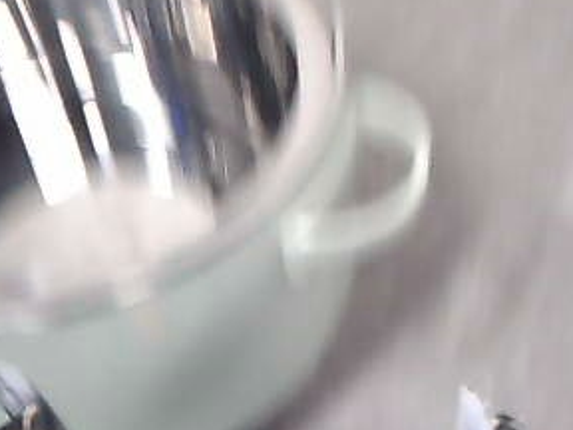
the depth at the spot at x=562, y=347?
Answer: 40.8 centimeters
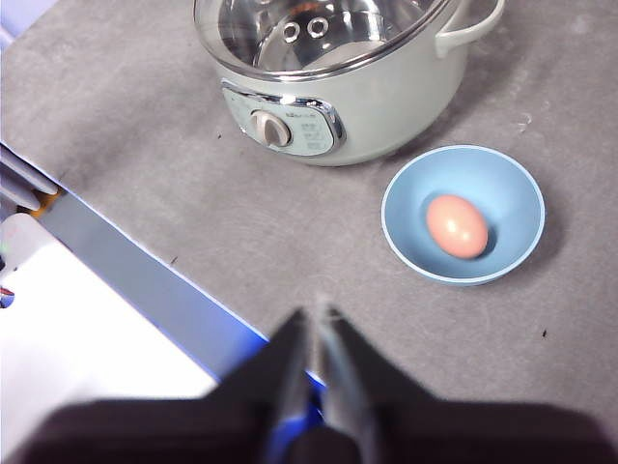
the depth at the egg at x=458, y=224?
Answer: 35.6 centimeters
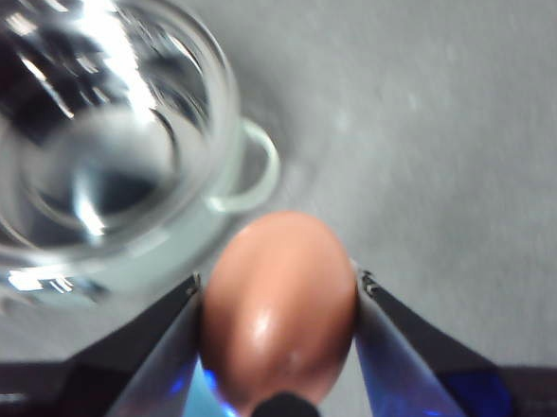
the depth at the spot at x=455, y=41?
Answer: 50.5 centimeters
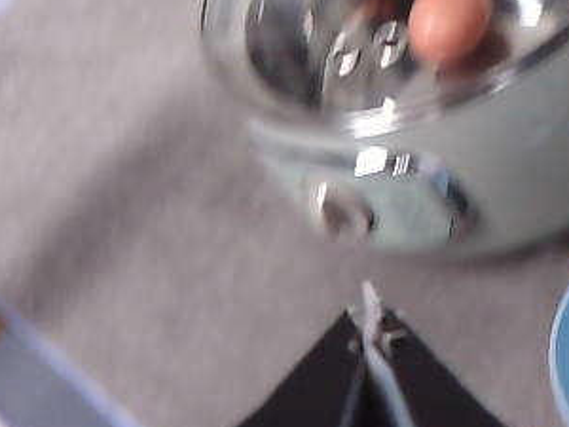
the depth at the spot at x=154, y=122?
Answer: 66.6 centimeters
